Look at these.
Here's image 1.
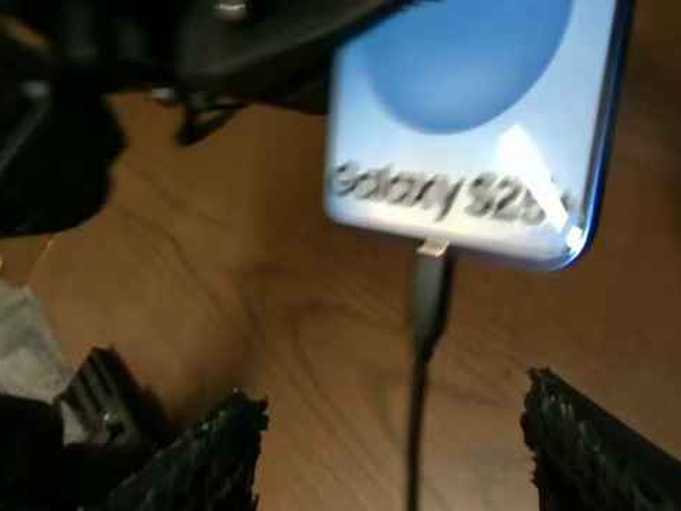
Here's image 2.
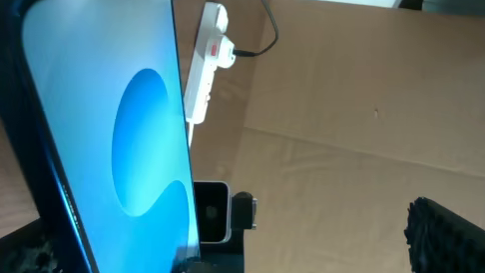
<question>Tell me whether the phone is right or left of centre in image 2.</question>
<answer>Left</answer>
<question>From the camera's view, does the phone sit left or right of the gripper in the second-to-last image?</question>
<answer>Right</answer>
